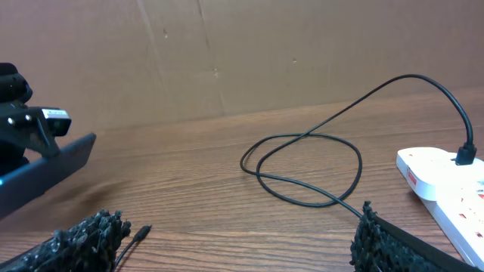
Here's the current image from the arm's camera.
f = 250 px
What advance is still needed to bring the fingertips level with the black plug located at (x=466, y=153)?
About 16.4 cm along the axis.
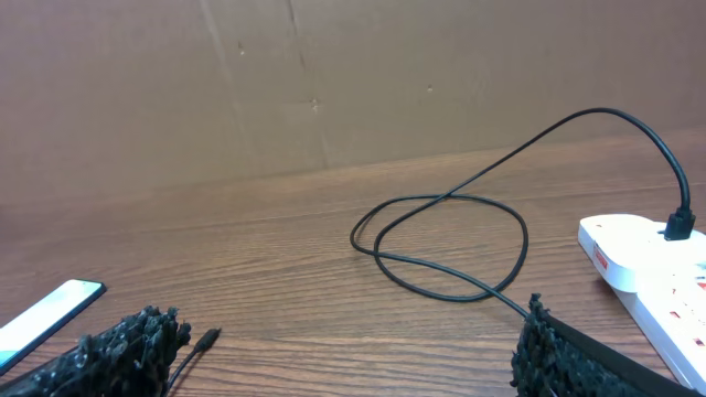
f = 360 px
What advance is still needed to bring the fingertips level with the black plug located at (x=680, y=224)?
About 16.5 cm along the axis.
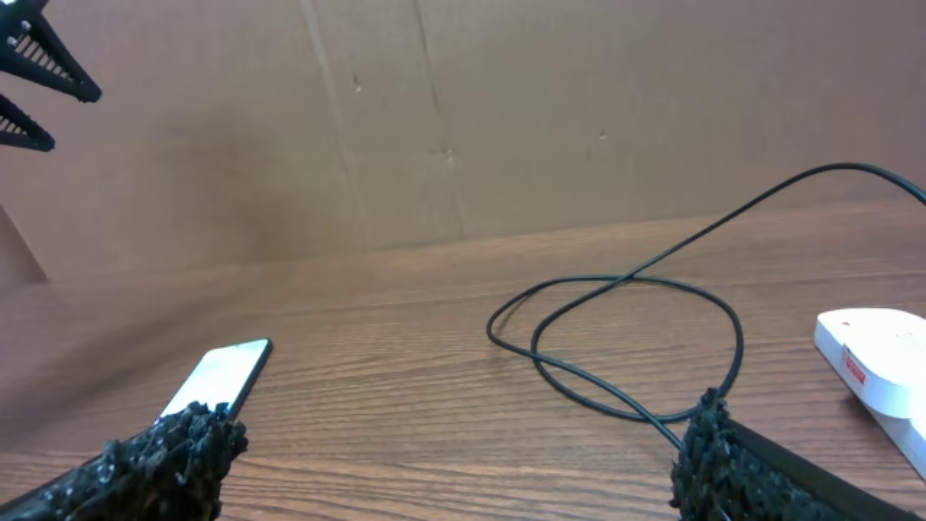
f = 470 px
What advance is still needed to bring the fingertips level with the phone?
About 28.5 cm along the axis.
